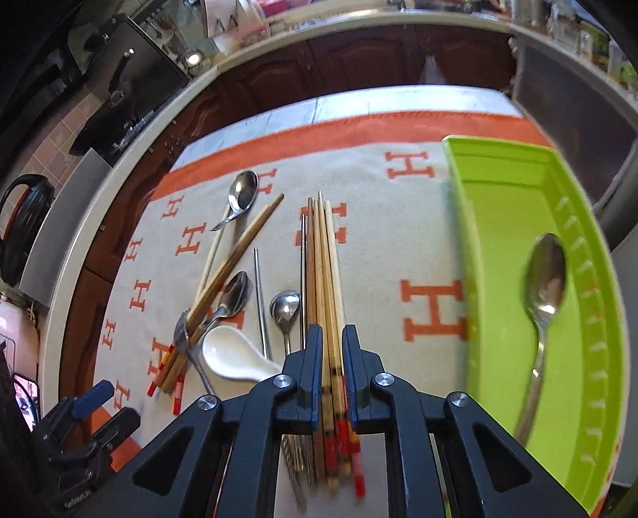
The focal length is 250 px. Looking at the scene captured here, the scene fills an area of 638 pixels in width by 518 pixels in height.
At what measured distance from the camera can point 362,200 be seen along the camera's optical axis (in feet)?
0.714

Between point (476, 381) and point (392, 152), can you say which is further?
point (392, 152)

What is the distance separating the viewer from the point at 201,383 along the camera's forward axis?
0.184 meters

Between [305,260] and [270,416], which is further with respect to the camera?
[305,260]

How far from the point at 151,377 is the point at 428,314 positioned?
0.283m

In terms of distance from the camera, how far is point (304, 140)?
29.2 centimetres

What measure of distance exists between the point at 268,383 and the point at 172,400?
7.69 inches

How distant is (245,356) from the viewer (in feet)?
0.596

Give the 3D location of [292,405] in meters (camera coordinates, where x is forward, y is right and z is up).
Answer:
(0.070, -0.012, -0.042)

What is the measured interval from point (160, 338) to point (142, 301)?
8.0 centimetres

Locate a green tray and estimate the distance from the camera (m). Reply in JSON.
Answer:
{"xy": [499, 207], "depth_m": 0.173}

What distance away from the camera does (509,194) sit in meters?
0.175

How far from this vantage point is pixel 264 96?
2.461 ft

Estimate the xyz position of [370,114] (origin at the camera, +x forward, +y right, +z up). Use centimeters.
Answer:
(28.1, 5.6, 21.7)

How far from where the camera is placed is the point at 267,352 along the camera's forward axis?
0.589 ft

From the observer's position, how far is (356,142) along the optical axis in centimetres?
25.9

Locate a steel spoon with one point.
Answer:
[544,287]

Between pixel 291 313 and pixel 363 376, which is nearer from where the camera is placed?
pixel 363 376

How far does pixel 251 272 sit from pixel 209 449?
0.181 meters
